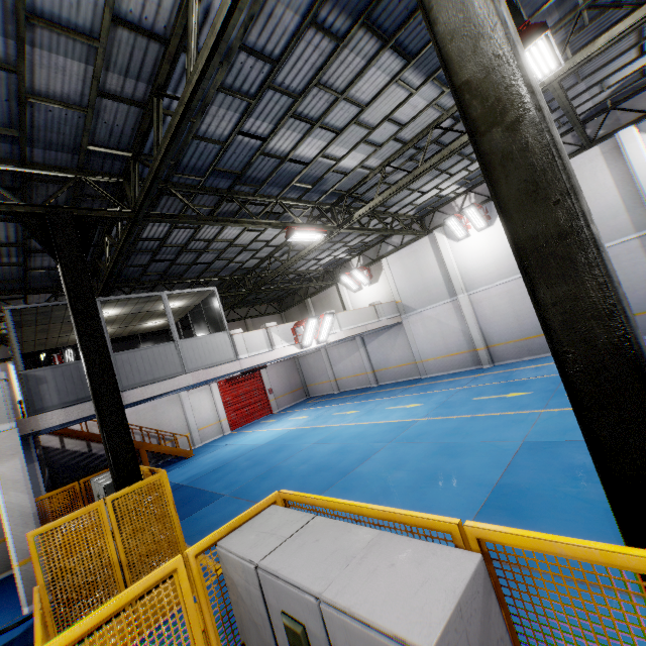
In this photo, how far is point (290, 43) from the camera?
6051mm

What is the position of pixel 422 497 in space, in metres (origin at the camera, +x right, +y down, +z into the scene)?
(2.06, 3.60, 6.68)

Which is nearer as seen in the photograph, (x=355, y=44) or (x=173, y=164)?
(x=355, y=44)

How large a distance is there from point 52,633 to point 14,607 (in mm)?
4922

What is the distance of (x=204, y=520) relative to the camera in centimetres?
912

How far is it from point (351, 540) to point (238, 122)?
8.43m

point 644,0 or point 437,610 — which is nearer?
point 437,610

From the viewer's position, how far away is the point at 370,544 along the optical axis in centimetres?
209

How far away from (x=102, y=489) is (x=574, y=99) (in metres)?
18.2

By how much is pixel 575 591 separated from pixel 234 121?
9955 mm

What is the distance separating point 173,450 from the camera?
18.5m

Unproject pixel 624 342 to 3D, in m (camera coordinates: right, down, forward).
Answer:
(1.80, 0.12, 1.93)

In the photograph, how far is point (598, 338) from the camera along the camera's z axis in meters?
2.01

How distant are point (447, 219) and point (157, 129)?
552 inches

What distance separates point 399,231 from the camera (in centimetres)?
1648

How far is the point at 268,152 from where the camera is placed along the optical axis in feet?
29.5

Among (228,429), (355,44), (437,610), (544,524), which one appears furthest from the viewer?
(228,429)

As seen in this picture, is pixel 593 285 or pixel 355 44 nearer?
pixel 593 285

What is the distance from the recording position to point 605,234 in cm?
1328

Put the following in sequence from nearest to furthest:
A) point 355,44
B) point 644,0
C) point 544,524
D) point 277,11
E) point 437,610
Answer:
point 437,610
point 544,524
point 277,11
point 355,44
point 644,0

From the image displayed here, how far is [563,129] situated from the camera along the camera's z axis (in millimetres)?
13461

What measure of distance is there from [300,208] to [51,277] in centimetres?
960

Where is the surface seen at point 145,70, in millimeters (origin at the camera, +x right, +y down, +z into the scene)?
(-3145, -4489, 5734)
